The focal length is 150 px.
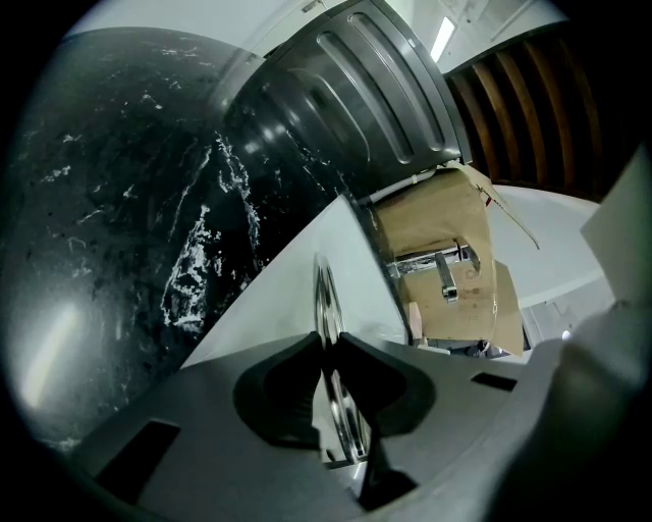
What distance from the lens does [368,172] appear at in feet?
1.343

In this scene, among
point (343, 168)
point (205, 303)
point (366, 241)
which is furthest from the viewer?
point (366, 241)

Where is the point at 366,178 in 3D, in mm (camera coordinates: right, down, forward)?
(121, -243, 424)

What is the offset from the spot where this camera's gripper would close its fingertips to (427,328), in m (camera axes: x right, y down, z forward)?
(0.369, 0.205, 0.374)

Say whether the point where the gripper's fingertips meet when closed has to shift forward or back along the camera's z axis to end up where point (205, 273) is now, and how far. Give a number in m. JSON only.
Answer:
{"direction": "back", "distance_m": 0.055}

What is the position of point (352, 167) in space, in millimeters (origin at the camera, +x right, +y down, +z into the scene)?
(55, -187, 282)

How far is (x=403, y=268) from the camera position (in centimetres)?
33.5

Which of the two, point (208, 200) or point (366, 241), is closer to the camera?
point (208, 200)

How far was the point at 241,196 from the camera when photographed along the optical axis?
0.077m

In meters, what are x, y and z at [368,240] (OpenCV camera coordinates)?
(0.077, -0.036, 0.274)

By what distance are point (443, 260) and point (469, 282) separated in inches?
6.33

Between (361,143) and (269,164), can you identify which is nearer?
(269,164)

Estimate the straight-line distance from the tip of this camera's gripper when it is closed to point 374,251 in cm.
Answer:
20.2

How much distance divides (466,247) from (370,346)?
0.322 metres

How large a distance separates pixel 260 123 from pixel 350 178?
0.592ft

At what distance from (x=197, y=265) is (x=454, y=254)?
389 millimetres

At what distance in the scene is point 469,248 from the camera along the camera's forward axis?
0.801 ft

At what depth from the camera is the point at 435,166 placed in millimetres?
341

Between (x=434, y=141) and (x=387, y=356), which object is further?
(x=434, y=141)

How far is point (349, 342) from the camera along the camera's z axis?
8.6cm

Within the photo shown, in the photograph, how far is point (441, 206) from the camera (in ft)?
0.990

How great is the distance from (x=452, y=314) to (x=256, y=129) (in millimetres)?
612

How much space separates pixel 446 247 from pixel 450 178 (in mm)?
216

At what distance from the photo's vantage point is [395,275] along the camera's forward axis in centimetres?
34.0

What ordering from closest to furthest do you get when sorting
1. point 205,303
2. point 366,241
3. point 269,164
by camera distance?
1. point 205,303
2. point 269,164
3. point 366,241

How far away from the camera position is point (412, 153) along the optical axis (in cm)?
33.4

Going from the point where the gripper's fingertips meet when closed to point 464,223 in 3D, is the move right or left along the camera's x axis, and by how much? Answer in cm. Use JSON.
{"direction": "right", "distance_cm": 29.2}
